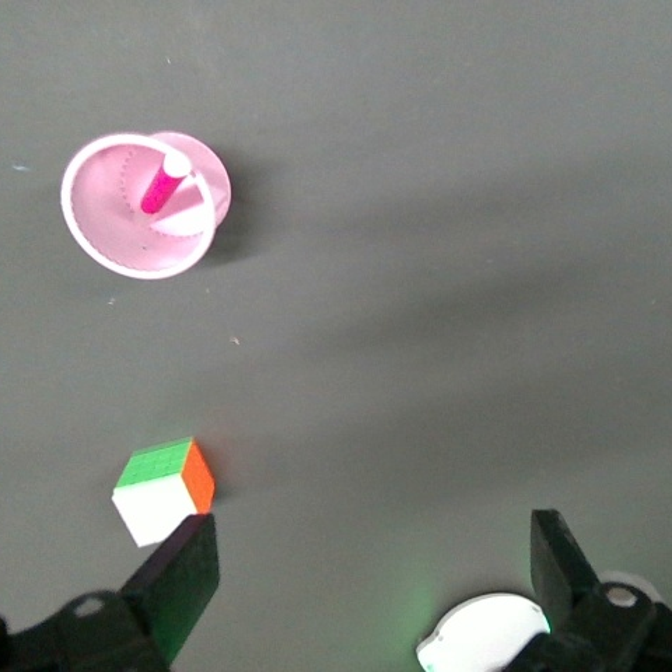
The breadth of the pink cup is about 11.2 centimeters.
The straight-line distance between the pink marker seen at (174,168) and the pink cup seen at (108,175) is 7.6 centimeters.
The distance between the camera and the pink marker seen at (174,168) comes out to 32.7 centimeters.
